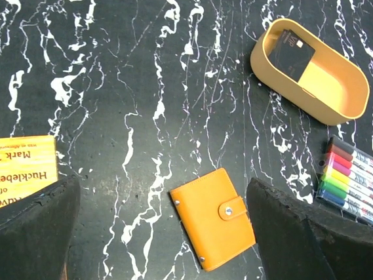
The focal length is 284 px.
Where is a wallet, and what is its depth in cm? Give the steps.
Location: (213, 218)
Opposite edges: (197, 178), (233, 258)
Size in pixels = sqrt((233 - 197)^2 + (258 - 178)^2) = 88 px
Physical size: about 10.4 cm
Distance from the camera = focal length * physical size / size in pixels = 284 * 10.4 / 88 = 33.6 cm
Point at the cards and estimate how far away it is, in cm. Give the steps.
Location: (291, 52)
Opposite edges: (275, 45), (307, 64)
Size in pixels = sqrt((307 - 275)^2 + (64 - 45)^2) = 37 px
Physical size: about 5.8 cm
Distance from the camera = focal length * physical size / size in pixels = 284 * 5.8 / 37 = 44.5 cm
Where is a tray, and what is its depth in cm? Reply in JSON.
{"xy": [347, 100], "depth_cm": 46.0}
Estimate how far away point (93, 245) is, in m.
0.316
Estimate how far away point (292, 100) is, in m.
0.429
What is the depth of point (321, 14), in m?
0.515
